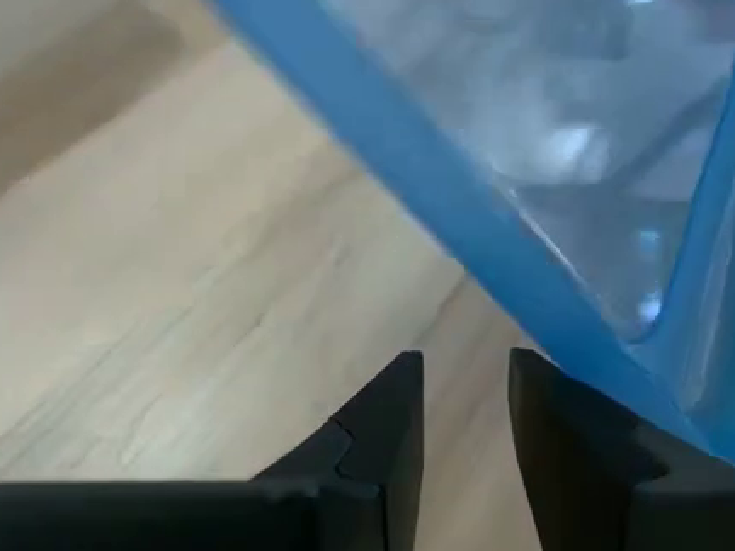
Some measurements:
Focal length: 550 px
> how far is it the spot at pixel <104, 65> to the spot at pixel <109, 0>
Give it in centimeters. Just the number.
2.5
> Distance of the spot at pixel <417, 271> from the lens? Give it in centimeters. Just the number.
15.1
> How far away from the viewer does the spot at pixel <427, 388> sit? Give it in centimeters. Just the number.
13.7
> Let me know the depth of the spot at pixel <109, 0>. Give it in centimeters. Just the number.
17.2
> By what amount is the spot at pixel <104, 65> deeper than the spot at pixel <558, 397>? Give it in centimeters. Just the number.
8.3
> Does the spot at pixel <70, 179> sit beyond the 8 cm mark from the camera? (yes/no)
Yes.
